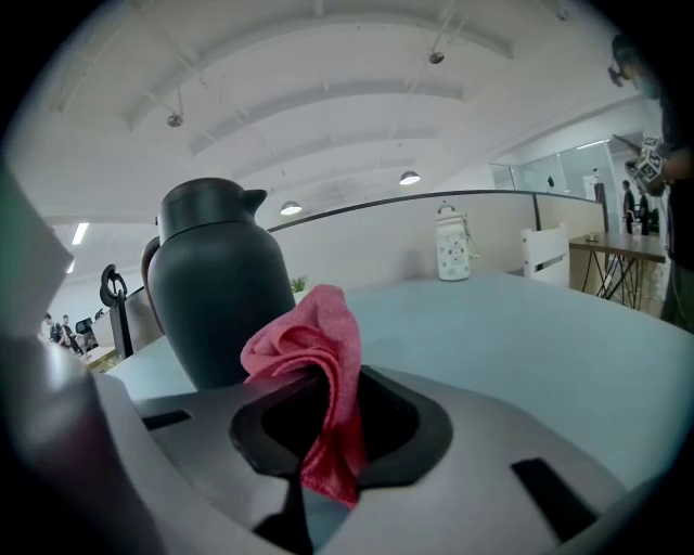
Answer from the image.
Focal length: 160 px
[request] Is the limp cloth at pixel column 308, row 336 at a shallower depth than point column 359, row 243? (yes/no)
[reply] Yes.
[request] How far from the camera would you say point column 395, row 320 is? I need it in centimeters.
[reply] About 26.2 cm.
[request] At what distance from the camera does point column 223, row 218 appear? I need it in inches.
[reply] About 4.2 in.
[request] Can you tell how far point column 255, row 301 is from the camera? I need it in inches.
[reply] About 4.4 in.
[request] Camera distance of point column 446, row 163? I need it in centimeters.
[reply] About 348.4 cm.
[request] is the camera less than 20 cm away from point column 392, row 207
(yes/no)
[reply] No.
